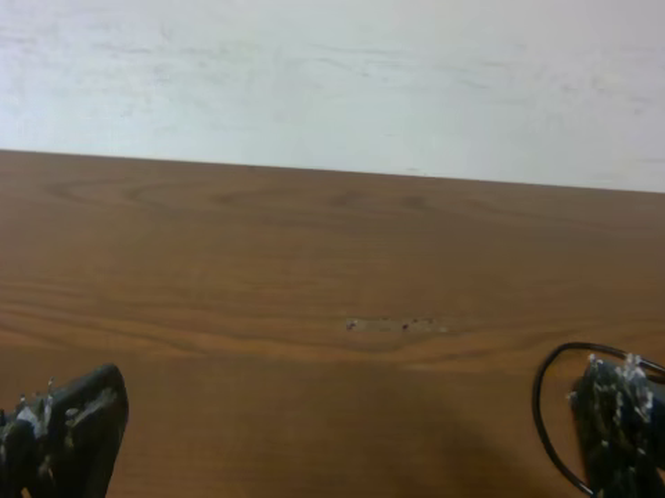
Q1. how far is point (x=262, y=346) from point (x=419, y=471) in real life
Round it. Reply in plain English.
A1. Roughly 14 cm.

Q2. Is point (x=272, y=453) or point (x=262, y=346) the nearer one? Reply in plain English.
A2. Point (x=272, y=453), I think.

Q3. Point (x=302, y=198) and point (x=258, y=464): distance? Round it. Reply in plain English.
A3. roughly 34 cm

Q4. What's the camera depth reading for point (x=651, y=342)? Round it. Reply in plain English.
A4. I'd say 36 cm.

